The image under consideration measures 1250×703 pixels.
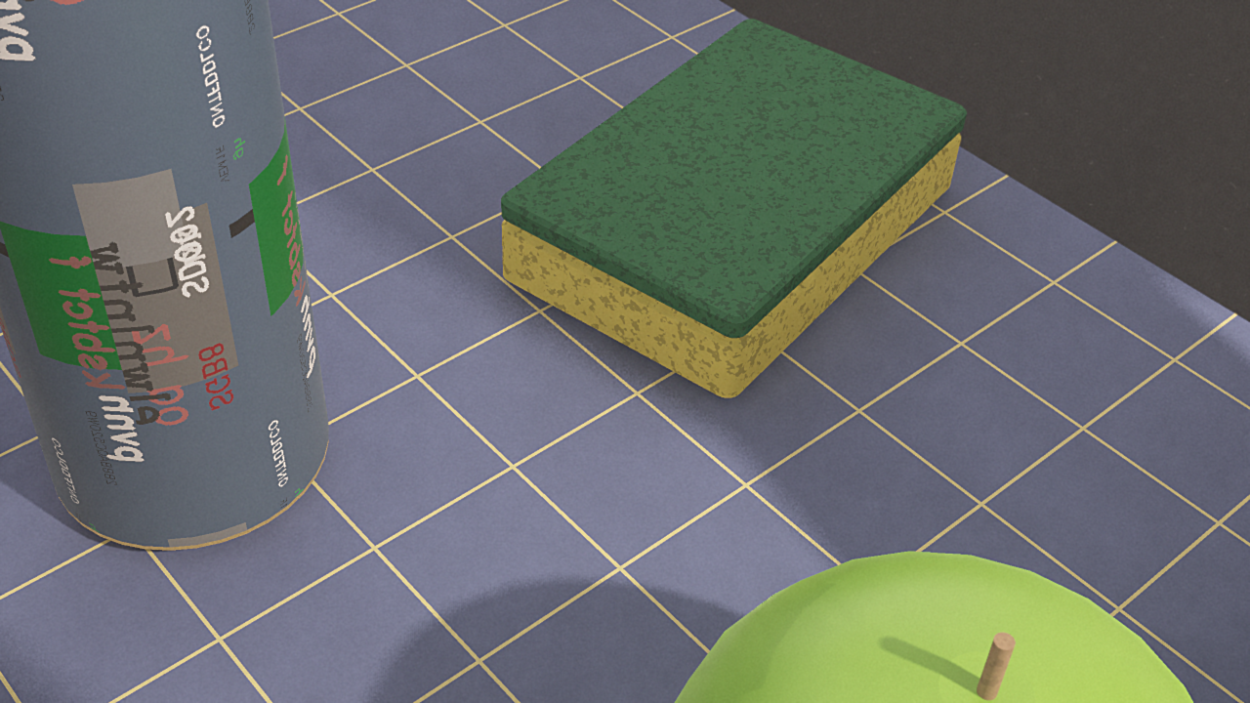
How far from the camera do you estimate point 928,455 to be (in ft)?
1.02

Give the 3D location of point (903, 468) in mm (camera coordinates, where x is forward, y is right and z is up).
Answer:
(307, 56, -24)

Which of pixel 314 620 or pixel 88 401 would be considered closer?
pixel 88 401

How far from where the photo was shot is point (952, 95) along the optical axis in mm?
1961

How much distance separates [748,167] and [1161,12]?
6.501ft

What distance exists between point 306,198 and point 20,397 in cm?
8.4

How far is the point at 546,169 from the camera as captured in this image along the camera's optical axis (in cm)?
33.5

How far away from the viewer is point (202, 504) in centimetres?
27.3

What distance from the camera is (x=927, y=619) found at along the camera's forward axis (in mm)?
191

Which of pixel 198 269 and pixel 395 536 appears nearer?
pixel 198 269

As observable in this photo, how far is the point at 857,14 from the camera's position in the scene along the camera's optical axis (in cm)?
209.8

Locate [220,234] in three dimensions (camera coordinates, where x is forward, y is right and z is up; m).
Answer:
(0.239, -0.064, 0.018)

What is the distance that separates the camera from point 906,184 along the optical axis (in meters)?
0.35

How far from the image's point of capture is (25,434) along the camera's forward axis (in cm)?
30.5

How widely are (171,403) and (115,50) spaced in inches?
2.69

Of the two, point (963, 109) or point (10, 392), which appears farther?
point (963, 109)

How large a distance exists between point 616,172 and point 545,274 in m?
0.03
